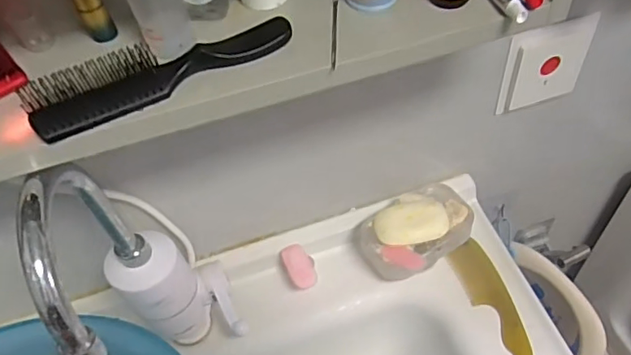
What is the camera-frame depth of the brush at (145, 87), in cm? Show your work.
Edge pixels: (34, 131), (291, 27)
True span parallel to the image plane ≈ 17.7 cm
Apparent span = √((291 - 34)² + (131 - 27)²) = 277 px
Focal length ≈ 520 px
Depth = focal length × true span / apparent span = 520 × 17.7 / 277 = 33.2 cm
